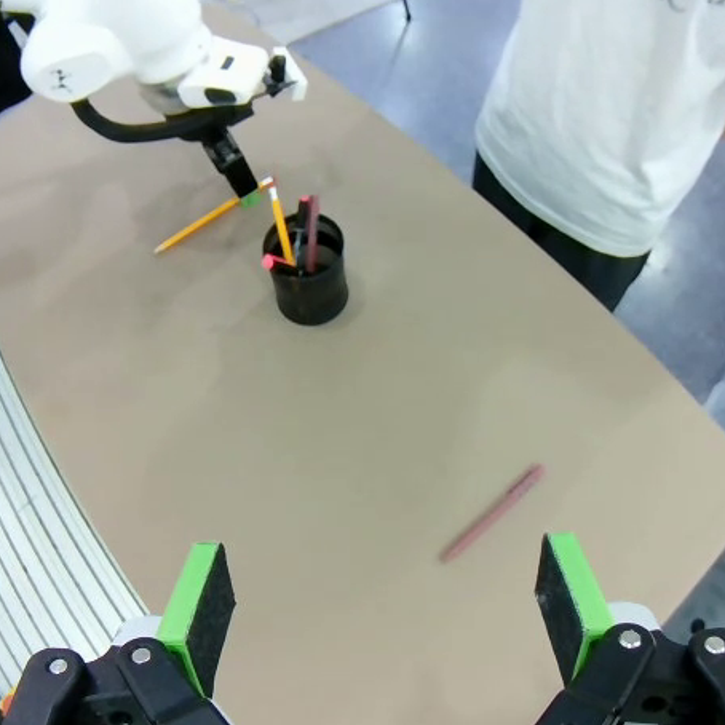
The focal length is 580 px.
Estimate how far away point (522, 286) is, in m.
0.657
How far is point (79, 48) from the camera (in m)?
0.406
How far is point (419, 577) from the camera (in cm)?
54.2
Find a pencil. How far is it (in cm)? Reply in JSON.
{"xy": [537, 470], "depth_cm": 57.5}
